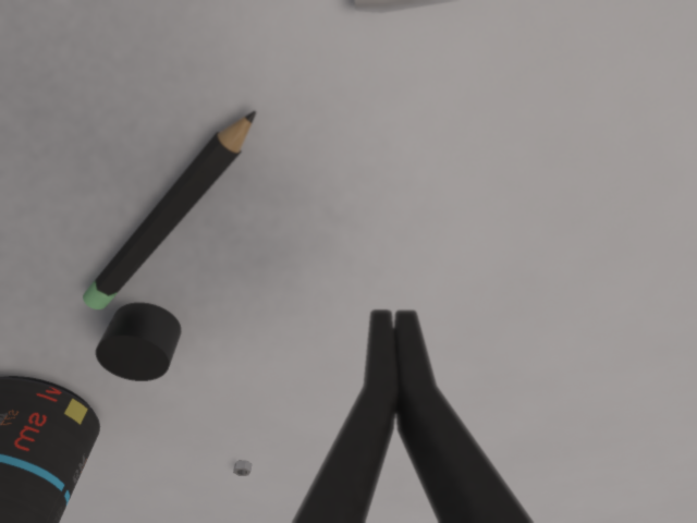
Find the depth of the nut located at column 242, row 467.
~10.6 inches
Of the two, the cap located at column 139, row 342 and the pencil located at column 169, row 211, which is closest to the camera?
The pencil
Q: distance between the cap located at column 139, row 342 and the pencil located at column 169, row 211?
~2.3 inches
Depth to the spot at pixel column 379, row 218, please.
~6.6 inches
How far off is the spot at pixel column 186, row 145 from whoever took this picture?
~5.8 inches
The spot at pixel column 124, row 276 nearer to the lens than the spot at pixel column 598, row 55?
No
